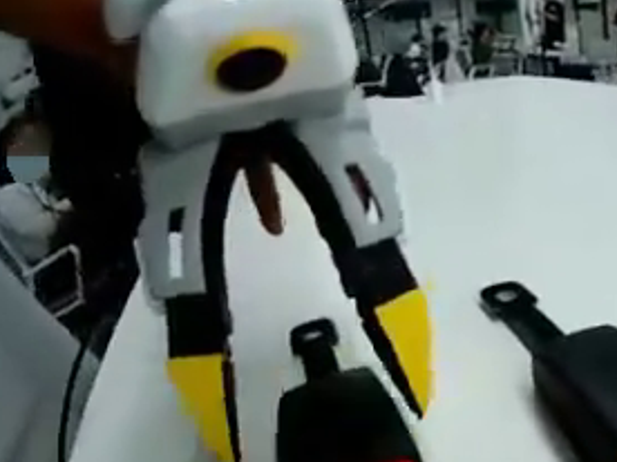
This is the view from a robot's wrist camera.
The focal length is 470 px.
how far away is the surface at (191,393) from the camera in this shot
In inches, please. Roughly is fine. about 6 in
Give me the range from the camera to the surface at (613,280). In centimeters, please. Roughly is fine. about 25 cm
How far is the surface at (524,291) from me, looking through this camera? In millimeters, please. about 250 mm
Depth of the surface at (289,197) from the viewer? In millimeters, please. about 583 mm
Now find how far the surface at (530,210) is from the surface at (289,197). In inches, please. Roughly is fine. about 12 in
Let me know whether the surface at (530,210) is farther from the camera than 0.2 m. yes
